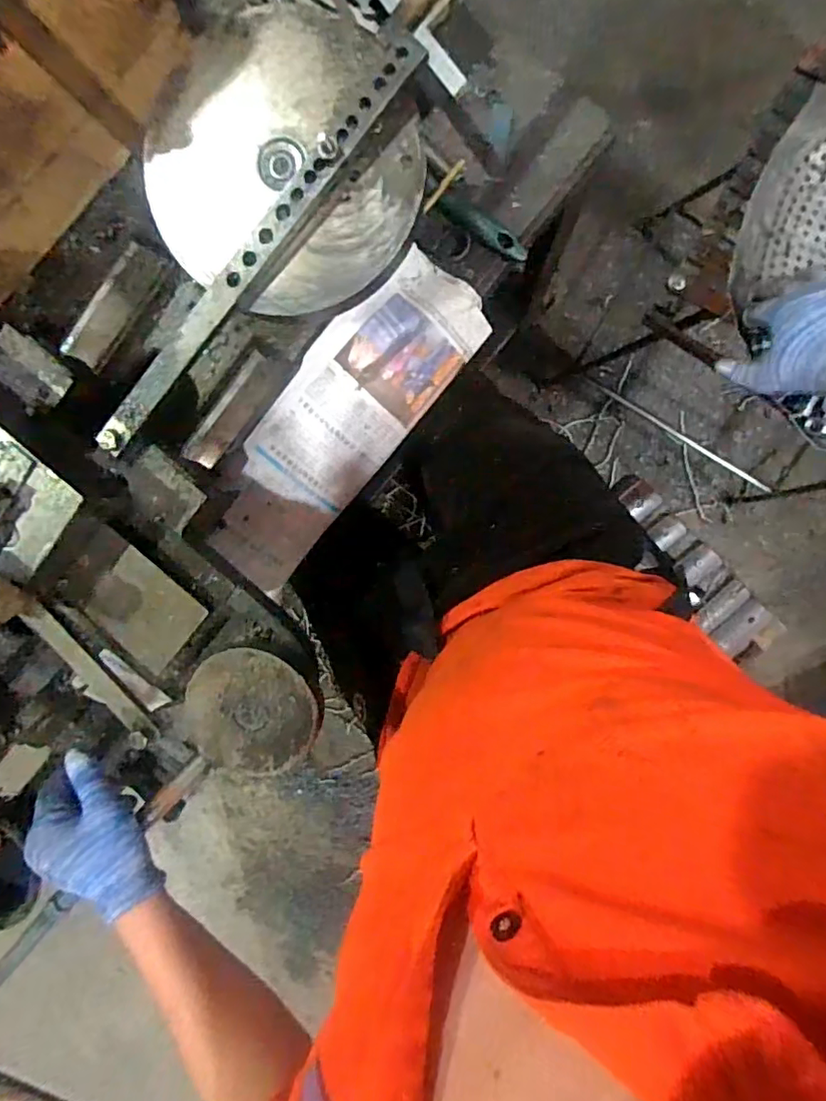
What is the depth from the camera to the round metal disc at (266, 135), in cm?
38.5
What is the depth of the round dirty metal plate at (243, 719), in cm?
41.8
